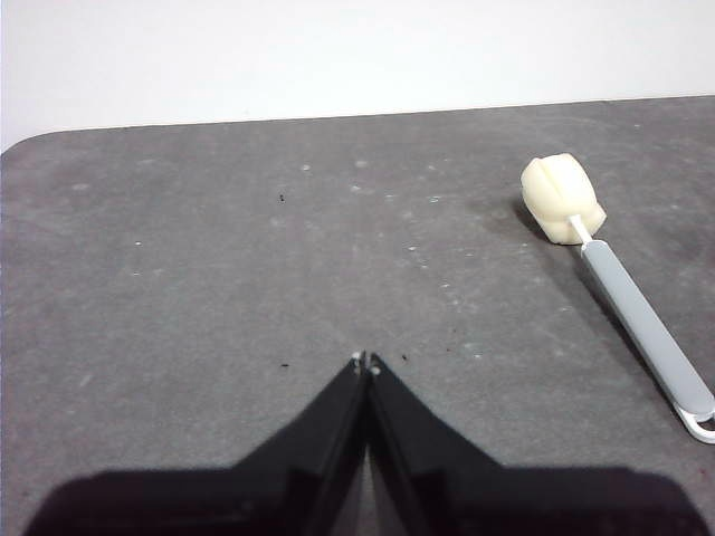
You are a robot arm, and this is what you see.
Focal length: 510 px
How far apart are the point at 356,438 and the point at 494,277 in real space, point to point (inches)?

11.5 inches

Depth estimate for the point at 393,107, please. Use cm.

75.1 centimeters

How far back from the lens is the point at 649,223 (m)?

0.457 meters

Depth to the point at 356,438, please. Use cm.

11.1 centimeters

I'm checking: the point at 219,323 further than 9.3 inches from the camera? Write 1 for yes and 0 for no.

1

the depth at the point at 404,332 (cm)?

32.9 centimeters

